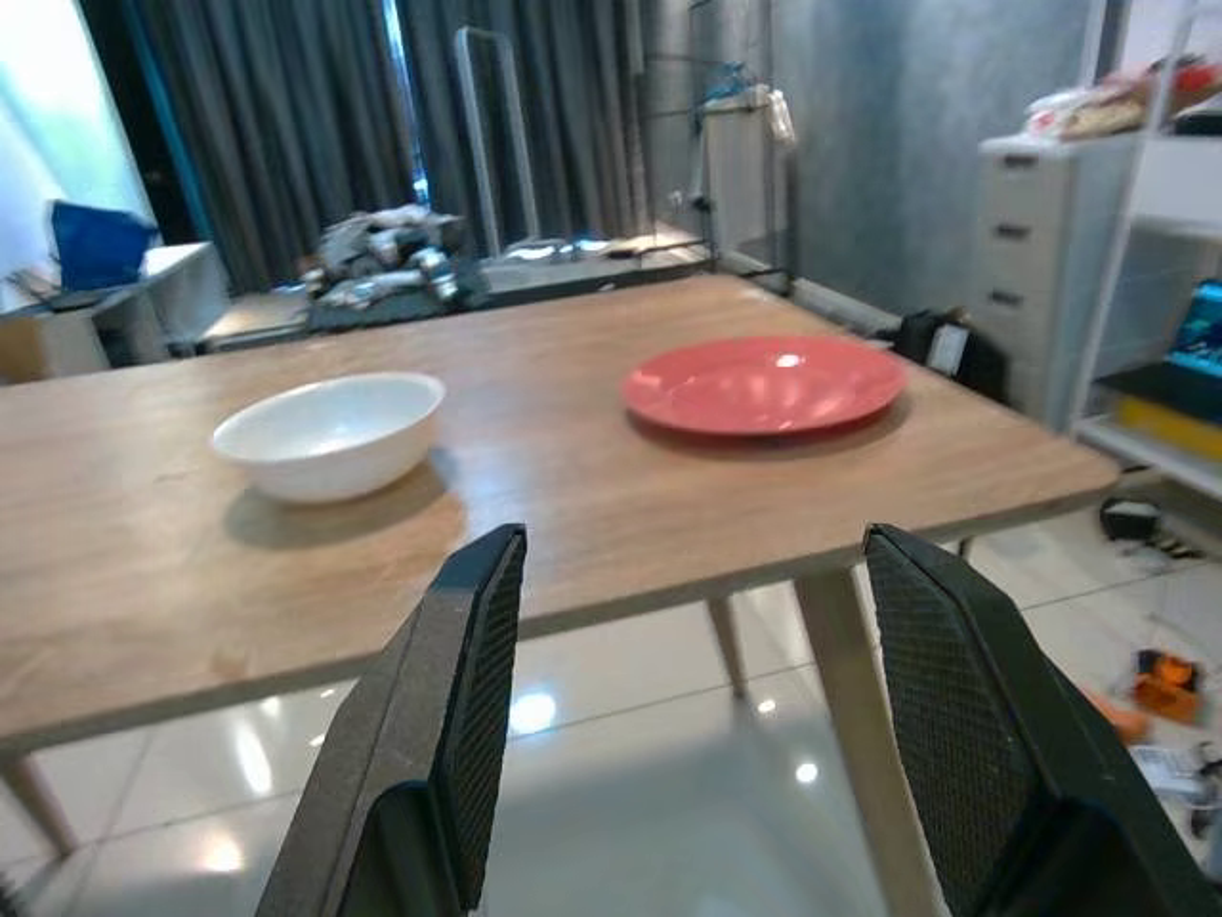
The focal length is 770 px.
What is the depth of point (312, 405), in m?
0.543
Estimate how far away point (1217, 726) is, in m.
1.047
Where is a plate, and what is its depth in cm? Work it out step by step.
Position in the image: (764, 386)
Edge pixels: (623, 400), (908, 375)
Size in pixels = √((908 − 623)² + (400 − 375)²) = 286 px
Physical size ≈ 19.7 cm
Distance = focal length × physical size / size in pixels = 770 × 19.7 / 286 = 53.0 cm
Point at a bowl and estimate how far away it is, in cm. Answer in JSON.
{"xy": [329, 432], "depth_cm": 54.3}
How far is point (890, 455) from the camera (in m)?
0.466
